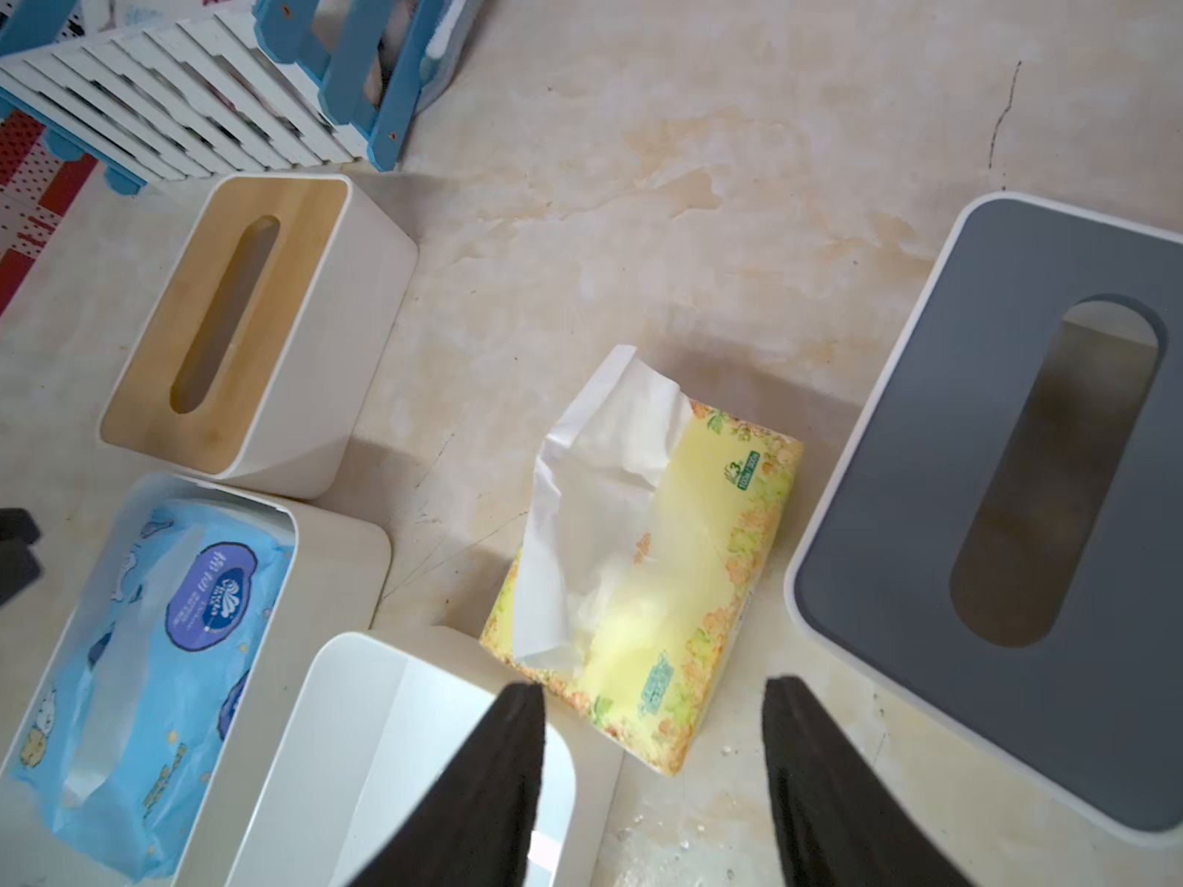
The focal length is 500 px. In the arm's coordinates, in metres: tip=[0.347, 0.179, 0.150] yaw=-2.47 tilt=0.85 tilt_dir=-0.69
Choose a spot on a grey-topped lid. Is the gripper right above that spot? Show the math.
Grey-topped lid: pixel (930, 384)
Where the gripper would land: (708, 683)
Gap right in the image: about 0.085 m
Gap up in the image: about 0.094 m
Image right, in the arm's axes = (cos(yaw), sin(yaw)) = (cos(-2.47), sin(-2.47)) = (-0.783, -0.622)
Image up, in the arm's axes = (-sin(yaw), cos(yaw)) = (0.622, -0.783)
Move = gap right * image right + gap up * image up = 0.085 * (-0.783, -0.622) + 0.094 * (0.622, -0.783) = (-0.008, -0.126) m
New position = tip + move = (0.347, 0.179) + (-0.008, -0.126) = (0.339, 0.053) m
Length of the move = sqrt((-0.008)^2 + (-0.126)^2) = 0.126 m
Lined up (within 0.02 m)? 0.126 >= 0.02, so no
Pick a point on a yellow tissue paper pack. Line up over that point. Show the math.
Yellow tissue paper pack: pixel (647, 554)
Where the gripper would land: (708, 683)
Gap right in the image: about -0.020 m
Gap up in the image: about 0.042 m
Image right, in the arm's axes = (cos(yaw), sin(yaw)) = (cos(-2.47), sin(-2.47)) = (-0.783, -0.622)
Image up, in the arm's axes = (-sin(yaw), cos(yaw)) = (0.622, -0.783)
Move = gap right * image right + gap up * image up = -0.020 * (-0.783, -0.622) + 0.042 * (0.622, -0.783) = (0.042, -0.020) m
New position = tip + move = (0.347, 0.179) + (0.042, -0.020) = (0.389, 0.159) m
Length of the move = sqrt(0.042^2 + (-0.020)^2) = 0.047 m
Lined up already (within 0.02 m)? 0.047 >= 0.02, so no
